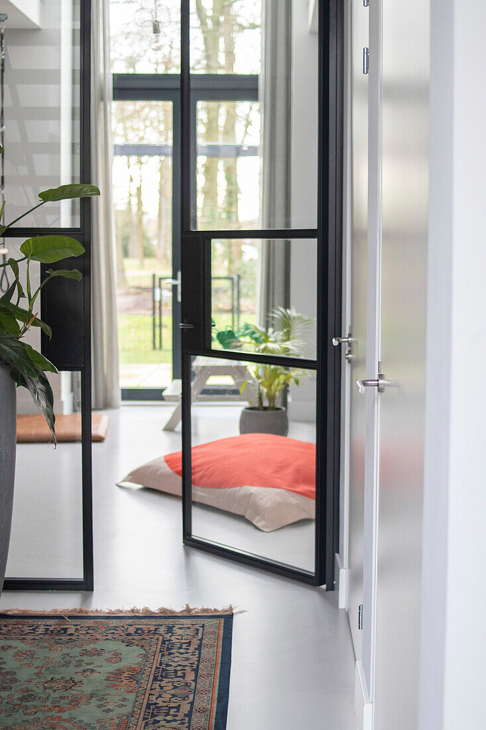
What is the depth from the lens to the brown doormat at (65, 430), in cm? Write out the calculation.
Opposite edges: (17, 429), (108, 427)
True size parallel to the image plane: about 36.7 cm
Size in pixels = sqrt((108 - 17)^2 + (429 - 427)^2) = 91 px
Focal length: about 740 px
Distance = focal length * true size / size in pixels = 740 * 36.7 / 91 = 298.4 cm
